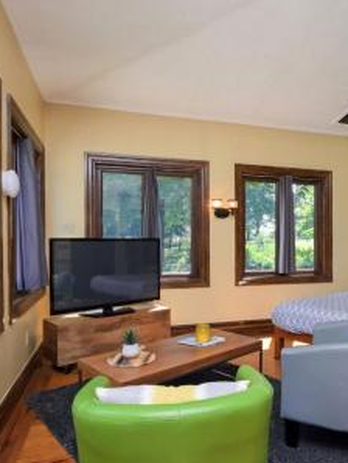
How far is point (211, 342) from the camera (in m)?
3.31
